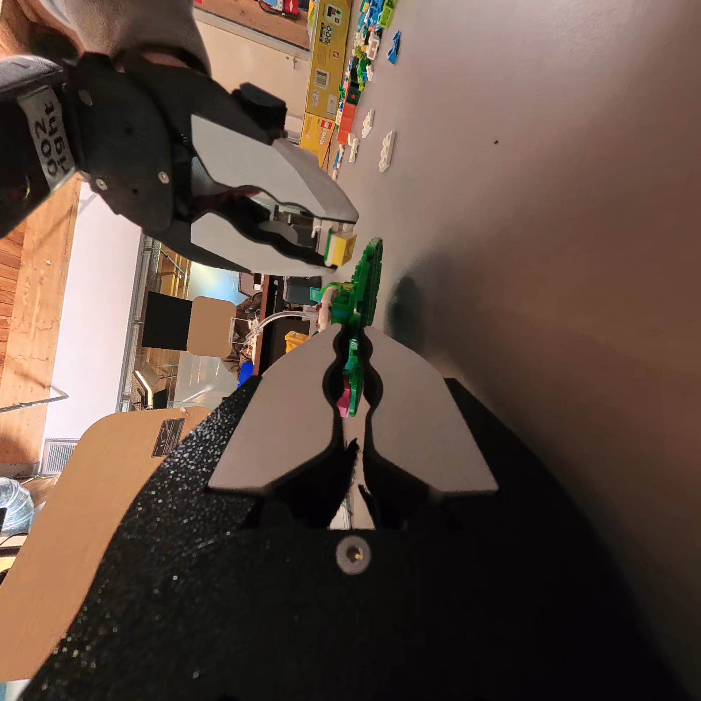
What distance separates the spot at (15, 241) from the camera? Reply in plain English.
Answer: The estimated depth of the spot at (15, 241) from the camera is 121.0 inches.
What's the depth of the spot at (93, 617) in this frame? Reply in plain English.
Answer: The camera sees the spot at (93, 617) at a depth of 1.8 inches.
For the spot at (322, 326) and the spot at (69, 60), whose distance to the camera is larger? Reply in plain English.
Answer: When the spot at (322, 326) and the spot at (69, 60) are compared by camera distance, the farther is the spot at (69, 60).
Now determine: the spot at (527, 152) or the spot at (12, 147), which is farther from the camera? Reply in plain English.
Answer: Between the spot at (527, 152) and the spot at (12, 147), the more distant from the lens is the spot at (12, 147).
Camera distance of the spot at (39, 218)? Reply in plain English.
Answer: From where the picture was taken, the spot at (39, 218) is about 126.5 inches away.
Can you estimate how far the spot at (93, 617) is from the spot at (322, 326)? Reply in plain English.
Answer: In the real scene, the spot at (322, 326) and the spot at (93, 617) are separated by 4.3 inches, point to point.
